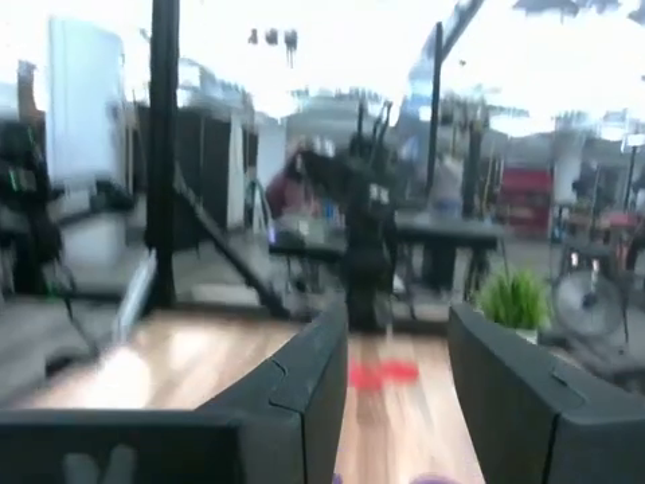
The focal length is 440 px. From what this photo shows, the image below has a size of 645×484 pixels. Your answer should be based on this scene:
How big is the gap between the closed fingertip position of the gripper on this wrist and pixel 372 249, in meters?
0.64

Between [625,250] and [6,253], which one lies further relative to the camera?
[625,250]

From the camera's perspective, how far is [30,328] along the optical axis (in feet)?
2.21

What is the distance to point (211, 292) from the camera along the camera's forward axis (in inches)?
33.44

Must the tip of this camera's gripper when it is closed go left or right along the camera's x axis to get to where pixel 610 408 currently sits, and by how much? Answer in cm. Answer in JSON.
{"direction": "right", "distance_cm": 2.0}

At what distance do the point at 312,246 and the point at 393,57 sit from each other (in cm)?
210.5

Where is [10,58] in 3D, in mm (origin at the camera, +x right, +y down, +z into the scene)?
(-2359, -1391, 3489)

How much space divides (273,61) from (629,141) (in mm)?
2990

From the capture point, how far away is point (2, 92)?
137.17 inches

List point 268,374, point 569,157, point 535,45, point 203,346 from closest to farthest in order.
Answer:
1. point 268,374
2. point 203,346
3. point 535,45
4. point 569,157

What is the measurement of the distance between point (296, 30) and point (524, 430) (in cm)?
325.6

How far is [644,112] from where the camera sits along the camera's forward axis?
11.174 feet

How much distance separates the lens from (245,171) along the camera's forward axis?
3219mm

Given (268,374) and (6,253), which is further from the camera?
(6,253)

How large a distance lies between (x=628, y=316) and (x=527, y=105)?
198.2cm

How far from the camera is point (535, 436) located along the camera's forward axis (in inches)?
2.43

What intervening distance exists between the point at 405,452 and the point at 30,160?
0.67 metres

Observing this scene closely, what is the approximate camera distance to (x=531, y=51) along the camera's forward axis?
3.23 metres

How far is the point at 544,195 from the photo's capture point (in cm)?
361.6

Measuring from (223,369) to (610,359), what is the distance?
1.873 ft

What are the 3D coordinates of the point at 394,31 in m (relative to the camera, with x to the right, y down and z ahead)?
(0.482, -1.398, 2.873)

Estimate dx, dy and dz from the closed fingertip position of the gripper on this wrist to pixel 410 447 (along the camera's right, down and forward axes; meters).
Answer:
(0.071, 0.190, 0.329)

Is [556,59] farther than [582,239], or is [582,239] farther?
[582,239]

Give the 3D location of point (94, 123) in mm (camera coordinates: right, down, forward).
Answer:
(-1878, -985, 3761)

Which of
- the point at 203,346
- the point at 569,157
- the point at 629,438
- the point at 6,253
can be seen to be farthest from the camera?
the point at 569,157

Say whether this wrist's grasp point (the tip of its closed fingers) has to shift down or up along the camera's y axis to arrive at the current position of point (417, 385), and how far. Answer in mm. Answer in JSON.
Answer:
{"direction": "down", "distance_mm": 171}

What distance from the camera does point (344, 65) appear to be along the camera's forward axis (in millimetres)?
2979
